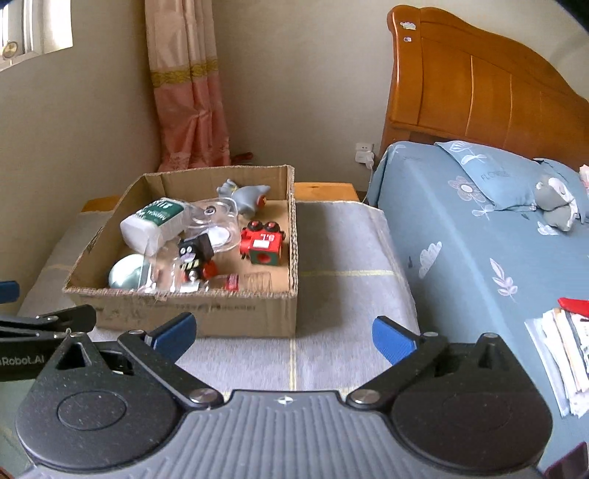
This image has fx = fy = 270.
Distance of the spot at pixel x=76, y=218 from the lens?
42.7 centimetres

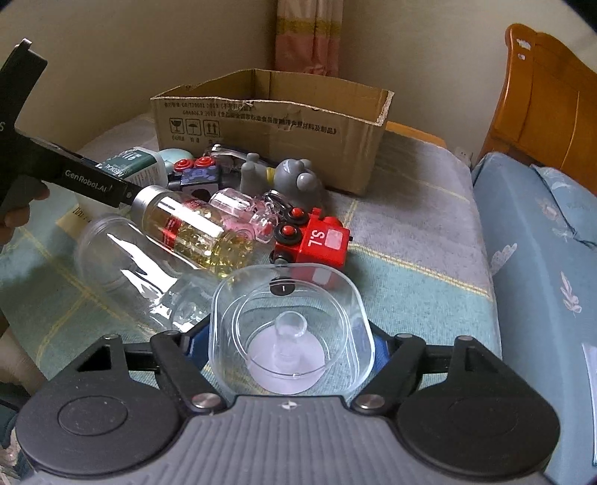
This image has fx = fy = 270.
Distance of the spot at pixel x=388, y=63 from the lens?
92.7 centimetres

